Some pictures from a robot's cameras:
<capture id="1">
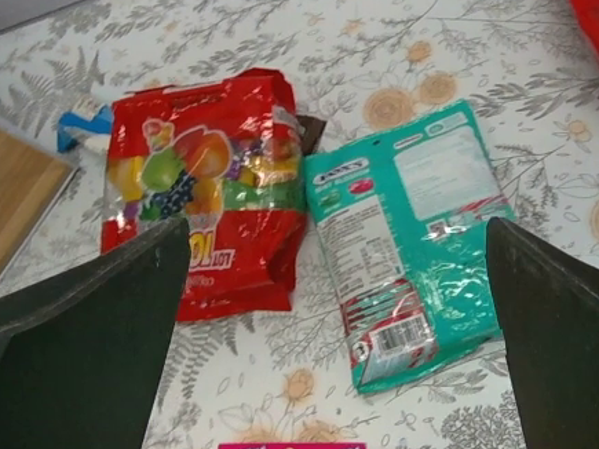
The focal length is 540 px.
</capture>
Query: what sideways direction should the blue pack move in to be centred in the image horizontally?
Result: left
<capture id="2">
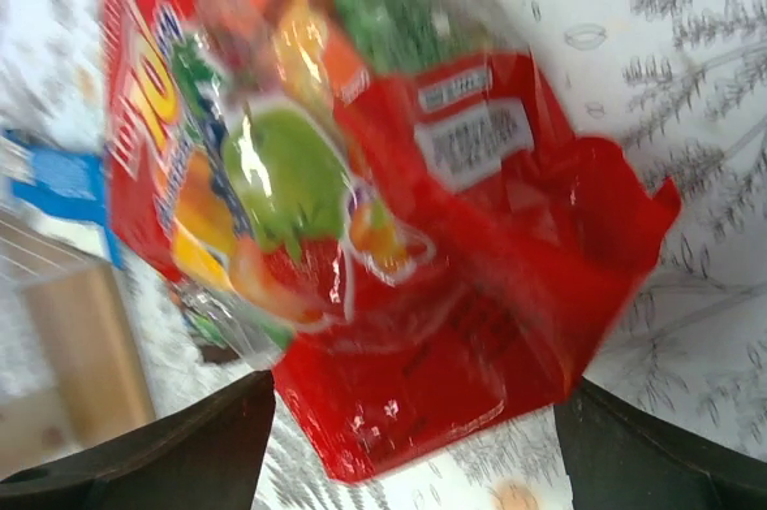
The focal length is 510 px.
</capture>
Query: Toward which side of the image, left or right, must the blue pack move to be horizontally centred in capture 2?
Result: right
